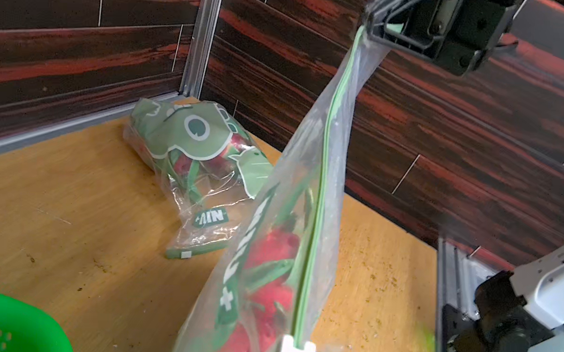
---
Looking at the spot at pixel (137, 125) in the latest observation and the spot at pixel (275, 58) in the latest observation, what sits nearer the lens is the spot at pixel (137, 125) in the latest observation.
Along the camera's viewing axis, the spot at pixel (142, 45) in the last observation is 670 millimeters out.
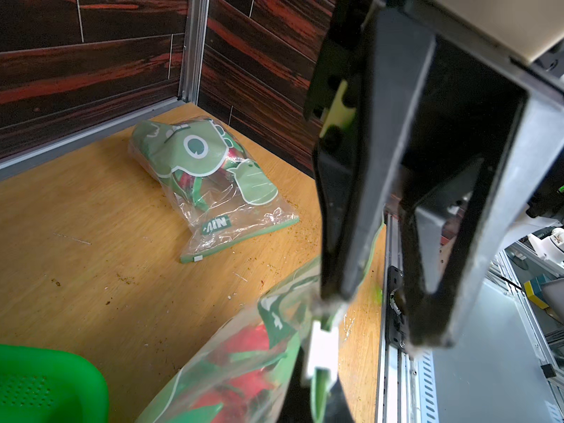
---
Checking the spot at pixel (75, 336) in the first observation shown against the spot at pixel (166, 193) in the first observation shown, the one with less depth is the spot at pixel (75, 336) in the first observation shown.
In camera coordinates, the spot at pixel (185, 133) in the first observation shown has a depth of 506 millimeters.
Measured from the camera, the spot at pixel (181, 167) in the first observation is 480 millimeters away.
